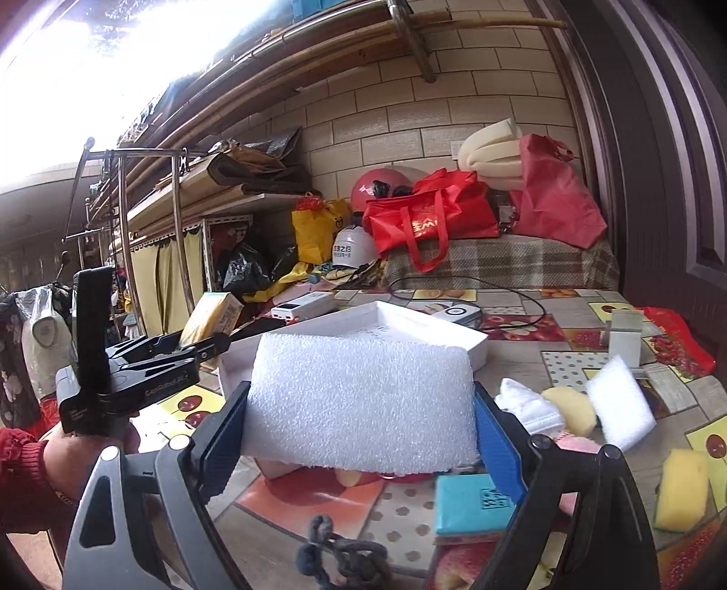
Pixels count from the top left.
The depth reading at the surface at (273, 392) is 0.101 meters.
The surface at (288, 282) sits 1.130 meters from the camera.
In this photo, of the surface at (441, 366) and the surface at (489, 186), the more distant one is the surface at (489, 186).
